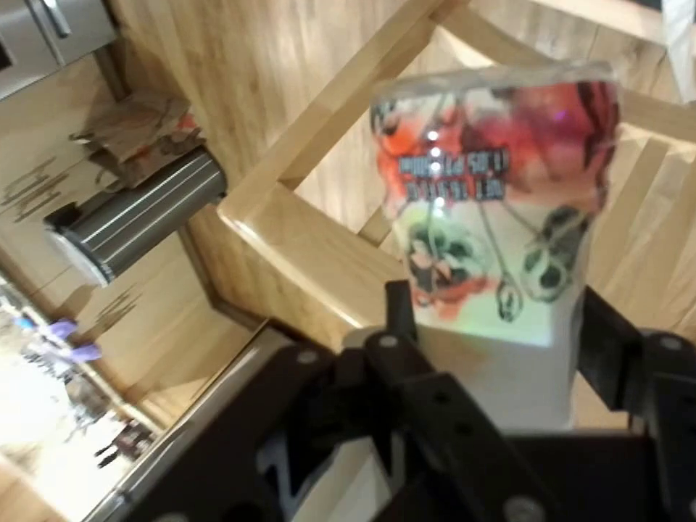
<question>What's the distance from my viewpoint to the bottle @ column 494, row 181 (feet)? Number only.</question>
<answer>0.4</answer>
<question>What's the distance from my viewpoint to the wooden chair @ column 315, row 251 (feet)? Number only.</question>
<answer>1.5</answer>
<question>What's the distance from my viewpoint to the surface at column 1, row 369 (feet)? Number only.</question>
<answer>8.4</answer>
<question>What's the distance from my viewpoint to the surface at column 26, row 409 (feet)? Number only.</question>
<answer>9.2</answer>
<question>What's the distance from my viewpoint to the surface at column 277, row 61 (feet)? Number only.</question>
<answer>5.3</answer>
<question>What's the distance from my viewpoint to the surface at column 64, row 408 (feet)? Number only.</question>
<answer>9.9</answer>
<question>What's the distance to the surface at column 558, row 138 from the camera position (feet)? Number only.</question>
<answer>0.3</answer>
